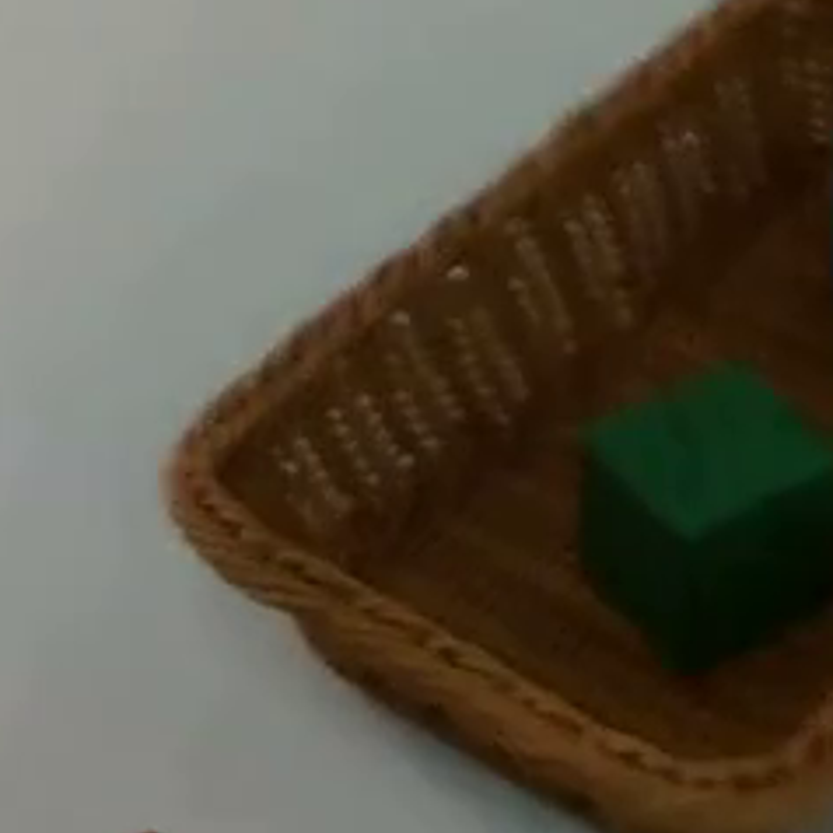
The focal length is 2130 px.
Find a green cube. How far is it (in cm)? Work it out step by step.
Position in the image: (719, 502)
Edge pixels: (659, 398), (776, 633)
Size in the image = √((776 − 659)² + (633 − 398)²) = 263 px
True size ≈ 6.7 cm
Distance = focal length × true size ÷ size in the image = 2130 × 6.7 ÷ 263 = 54.3 cm
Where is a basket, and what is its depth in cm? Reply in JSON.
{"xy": [383, 477], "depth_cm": 57.1}
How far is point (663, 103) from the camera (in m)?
0.620
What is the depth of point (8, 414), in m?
0.628
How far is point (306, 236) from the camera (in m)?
0.680
